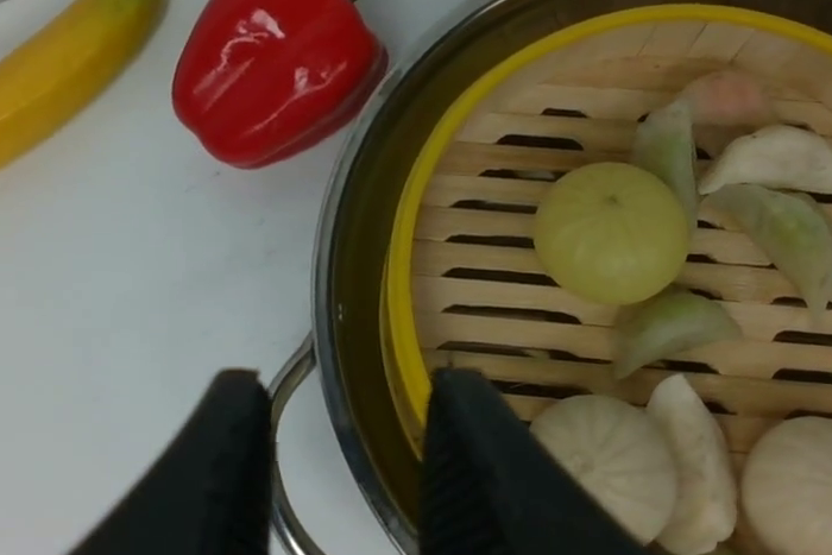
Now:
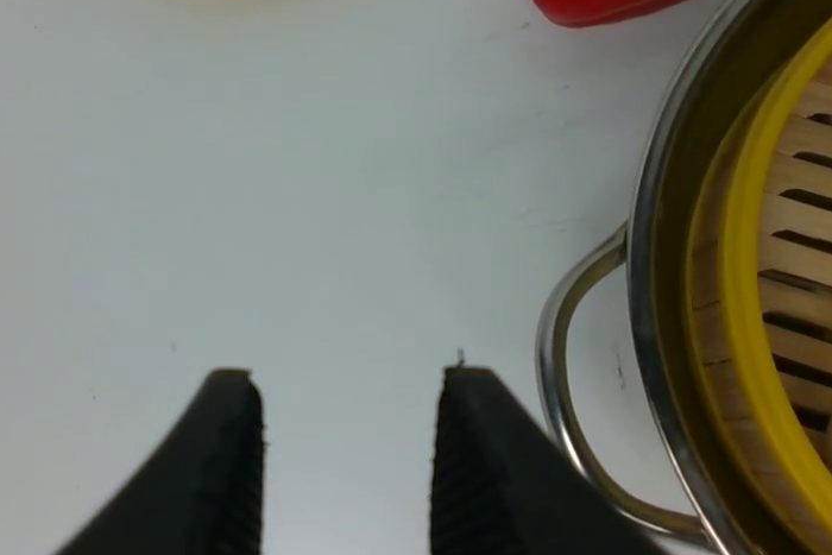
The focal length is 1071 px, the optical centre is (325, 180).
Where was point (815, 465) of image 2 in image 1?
hidden
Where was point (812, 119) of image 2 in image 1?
[456, 206]
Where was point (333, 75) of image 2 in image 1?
[49, 255]
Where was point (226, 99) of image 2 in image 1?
out of view
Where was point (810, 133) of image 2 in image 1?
[455, 219]
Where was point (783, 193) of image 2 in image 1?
[445, 273]
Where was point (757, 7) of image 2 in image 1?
[381, 124]
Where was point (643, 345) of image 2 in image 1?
[345, 433]
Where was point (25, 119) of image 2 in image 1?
out of view
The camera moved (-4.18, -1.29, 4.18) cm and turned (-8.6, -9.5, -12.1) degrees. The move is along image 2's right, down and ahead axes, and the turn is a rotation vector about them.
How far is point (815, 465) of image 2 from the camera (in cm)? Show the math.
Same point in image 1: hidden, so can't triangulate
Depth ≈ 30.0 cm
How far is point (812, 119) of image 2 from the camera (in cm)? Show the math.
Same point in image 1: (456, 206)
Lens distortion: small
With the camera's turn undone = (456, 206) rotated by (8.6, 9.5, 12.1) degrees = (651, 91)
Shift in x = 651 - 812 = -161 px
Pixels from centre = 651 - 325 = 326 px
Depth = (focal length · move right - pixels from centre · move ahead) / shift = (1071 · (-4.18) - 326 · 4.18) / (-161) = (-4476.78 - 1362.68) / (-161) = -5839.46 / (-161) = 36.3 cm
